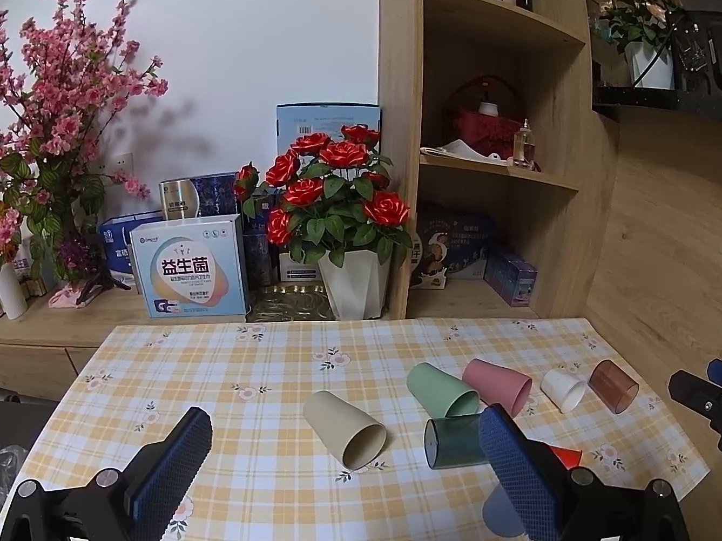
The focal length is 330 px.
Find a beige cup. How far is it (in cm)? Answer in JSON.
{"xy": [345, 427], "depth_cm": 37.9}
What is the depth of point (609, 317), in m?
0.650
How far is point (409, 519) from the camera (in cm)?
32.9
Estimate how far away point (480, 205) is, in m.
0.947
